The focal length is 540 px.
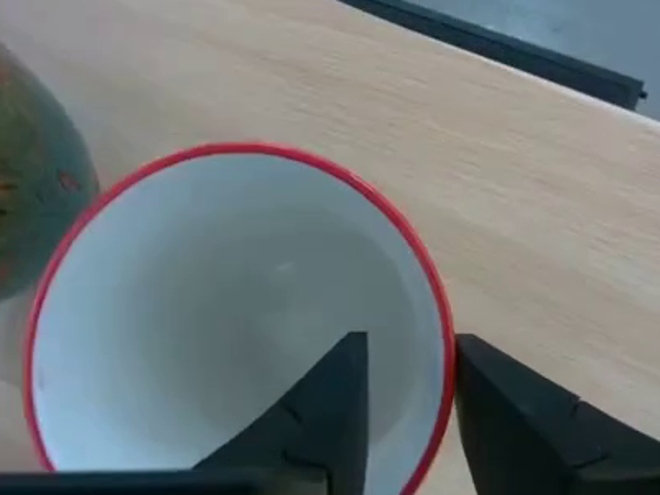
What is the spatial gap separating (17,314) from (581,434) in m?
0.238

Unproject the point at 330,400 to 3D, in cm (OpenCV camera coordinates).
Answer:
(0.0, 2.1, 7.3)

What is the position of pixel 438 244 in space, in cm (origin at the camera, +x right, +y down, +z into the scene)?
(4.3, -0.1, 20.7)

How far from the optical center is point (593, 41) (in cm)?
102.9

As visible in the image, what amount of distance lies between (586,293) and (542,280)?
0.057ft

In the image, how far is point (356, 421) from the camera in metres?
0.073

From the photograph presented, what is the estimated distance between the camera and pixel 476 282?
8.00 inches

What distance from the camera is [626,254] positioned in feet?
0.640

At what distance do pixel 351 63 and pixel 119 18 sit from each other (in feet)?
0.341

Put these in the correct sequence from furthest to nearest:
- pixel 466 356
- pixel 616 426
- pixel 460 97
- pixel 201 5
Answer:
pixel 201 5 > pixel 460 97 > pixel 466 356 > pixel 616 426

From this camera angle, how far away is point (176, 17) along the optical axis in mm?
237

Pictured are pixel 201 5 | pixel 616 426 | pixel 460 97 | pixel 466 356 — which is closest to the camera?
pixel 616 426

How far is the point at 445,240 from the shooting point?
20.7 cm

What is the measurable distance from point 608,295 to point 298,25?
6.50 inches

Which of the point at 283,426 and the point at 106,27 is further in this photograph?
the point at 106,27

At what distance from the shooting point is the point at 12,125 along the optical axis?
0.155 meters

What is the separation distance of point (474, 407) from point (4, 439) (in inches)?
8.83

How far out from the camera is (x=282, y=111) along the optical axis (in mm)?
224

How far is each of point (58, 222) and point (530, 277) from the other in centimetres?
16.8

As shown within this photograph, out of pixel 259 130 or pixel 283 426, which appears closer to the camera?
pixel 283 426

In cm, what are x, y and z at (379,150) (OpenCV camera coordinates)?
(2.0, -3.9, 21.5)

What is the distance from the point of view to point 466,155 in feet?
0.687

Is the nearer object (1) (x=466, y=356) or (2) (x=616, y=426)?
(2) (x=616, y=426)
